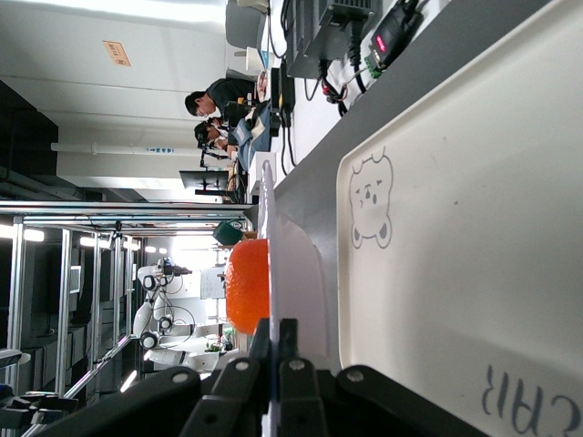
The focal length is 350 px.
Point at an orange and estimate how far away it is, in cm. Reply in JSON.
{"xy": [248, 270], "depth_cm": 20.3}
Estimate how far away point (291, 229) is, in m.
0.188
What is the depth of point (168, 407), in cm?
10.1
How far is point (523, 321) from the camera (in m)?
0.187
